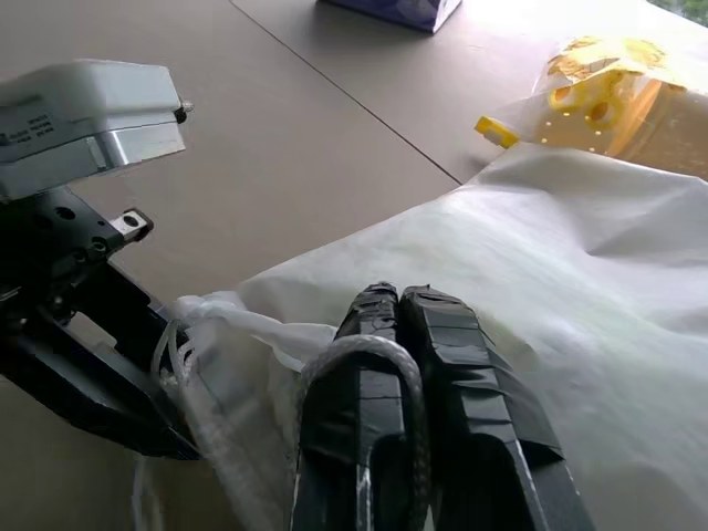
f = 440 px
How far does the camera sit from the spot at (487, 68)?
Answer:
36.1 centimetres
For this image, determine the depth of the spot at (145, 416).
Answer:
14.3 centimetres
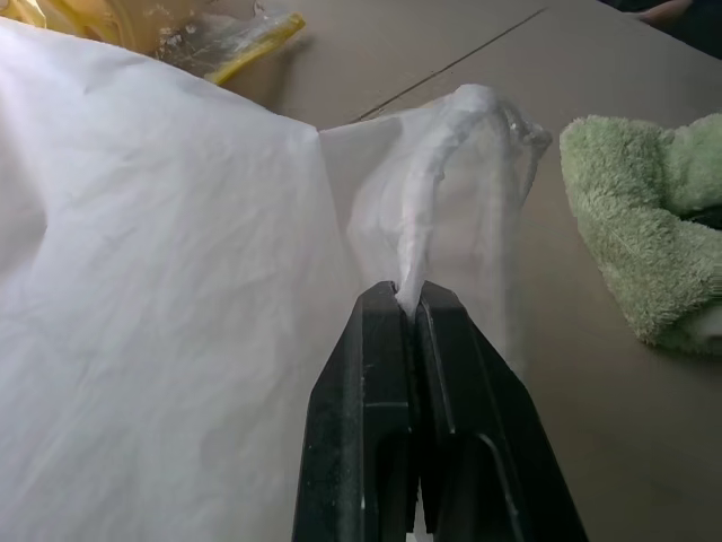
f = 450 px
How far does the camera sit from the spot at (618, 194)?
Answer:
21.4 centimetres
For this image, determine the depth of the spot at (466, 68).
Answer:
32.2 centimetres
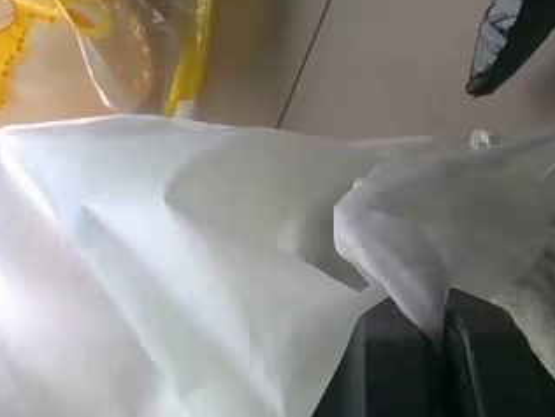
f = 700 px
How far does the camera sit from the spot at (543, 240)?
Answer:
11.3 centimetres
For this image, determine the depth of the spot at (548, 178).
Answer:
12.8 centimetres
